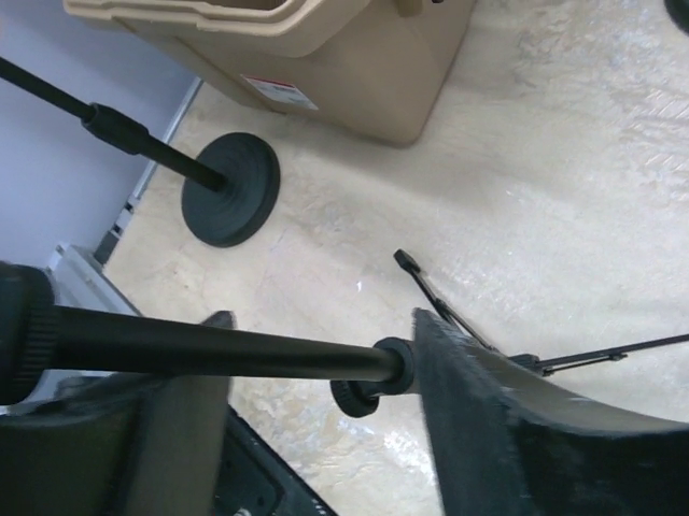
Is point x=439, y=223 more remote from the camera than point x=590, y=334? Format: JSON
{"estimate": true}
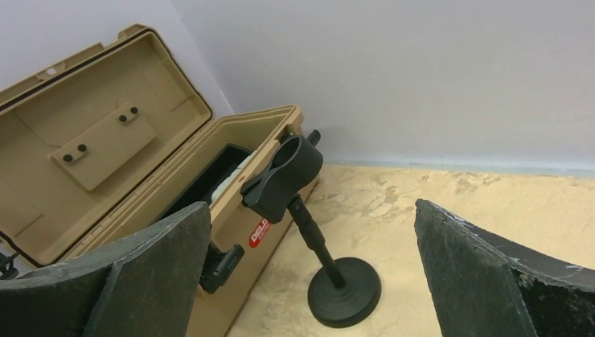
Is point x=576, y=170 more remote from the camera than point x=112, y=137? Format: JSON
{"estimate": false}
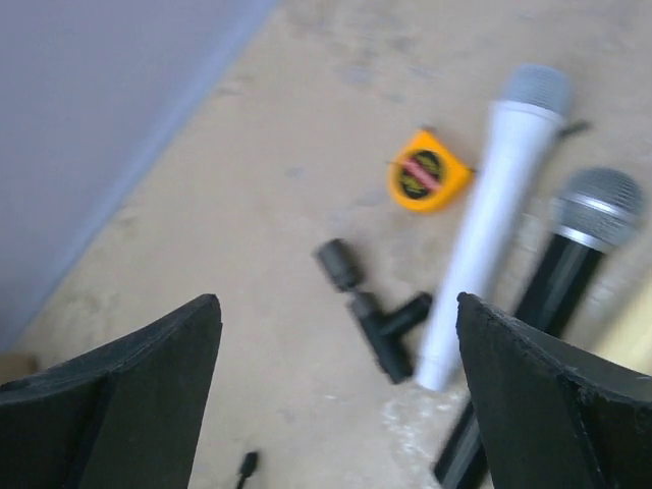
Is point x=127, y=115 more remote from the camera than point x=224, y=401? Format: JSON
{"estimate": true}
